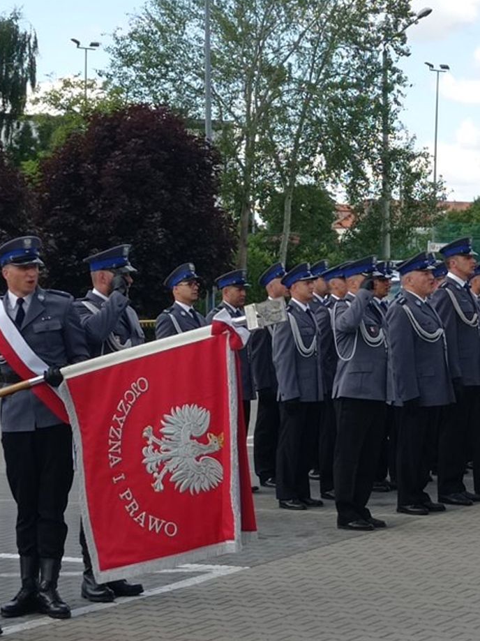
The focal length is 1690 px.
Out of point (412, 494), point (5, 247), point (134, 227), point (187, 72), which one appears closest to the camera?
point (5, 247)

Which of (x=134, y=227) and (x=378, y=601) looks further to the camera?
(x=134, y=227)

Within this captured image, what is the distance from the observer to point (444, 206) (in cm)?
5604

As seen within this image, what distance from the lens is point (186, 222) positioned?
37134mm

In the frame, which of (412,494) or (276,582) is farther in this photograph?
(412,494)

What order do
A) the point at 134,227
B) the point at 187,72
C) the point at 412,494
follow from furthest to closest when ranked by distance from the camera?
1. the point at 187,72
2. the point at 134,227
3. the point at 412,494

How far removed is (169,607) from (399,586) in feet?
4.39

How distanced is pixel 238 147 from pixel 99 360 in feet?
144

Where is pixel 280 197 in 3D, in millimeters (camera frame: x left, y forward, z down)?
(-1288, 53452, -3886)

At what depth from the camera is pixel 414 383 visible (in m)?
12.7

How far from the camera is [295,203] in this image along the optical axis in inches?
2125

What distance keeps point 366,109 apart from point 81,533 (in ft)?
141

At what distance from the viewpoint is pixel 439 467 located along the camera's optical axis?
534 inches

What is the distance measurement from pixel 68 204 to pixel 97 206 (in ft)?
4.24

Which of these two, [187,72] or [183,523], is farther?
[187,72]

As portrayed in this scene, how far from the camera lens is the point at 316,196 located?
5355cm

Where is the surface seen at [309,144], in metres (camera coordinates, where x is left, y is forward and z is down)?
(-2.15, 52.43, -5.44)

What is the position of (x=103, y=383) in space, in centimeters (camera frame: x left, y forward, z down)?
(72, 890, 33)

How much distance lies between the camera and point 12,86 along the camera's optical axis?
167 ft

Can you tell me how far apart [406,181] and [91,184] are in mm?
18121

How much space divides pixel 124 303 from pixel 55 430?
80 centimetres

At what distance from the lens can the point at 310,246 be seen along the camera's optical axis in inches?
2180

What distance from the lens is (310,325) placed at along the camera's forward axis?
550 inches
